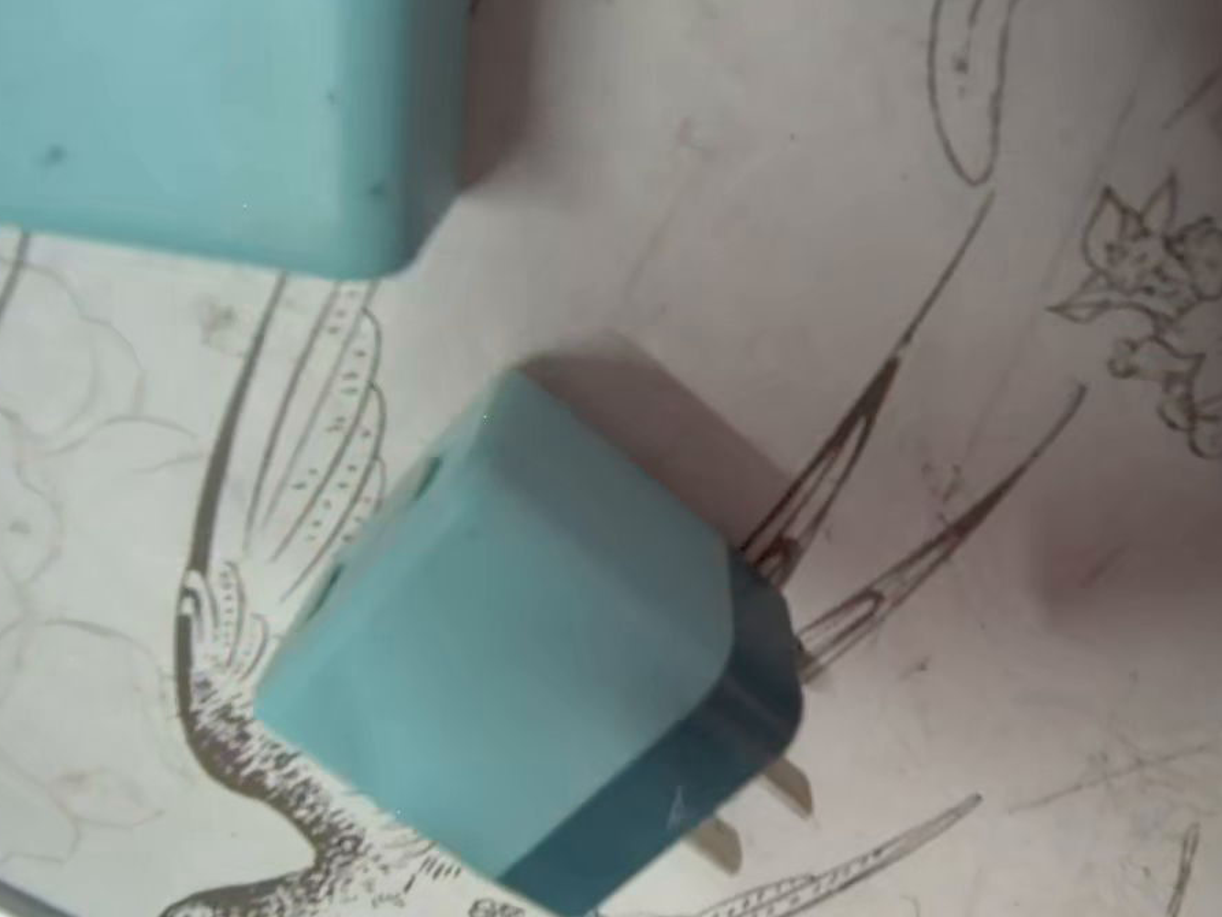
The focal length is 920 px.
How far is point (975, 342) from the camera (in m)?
0.107
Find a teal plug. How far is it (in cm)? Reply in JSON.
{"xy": [531, 669], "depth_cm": 9.0}
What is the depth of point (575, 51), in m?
0.090
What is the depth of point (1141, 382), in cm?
11.0
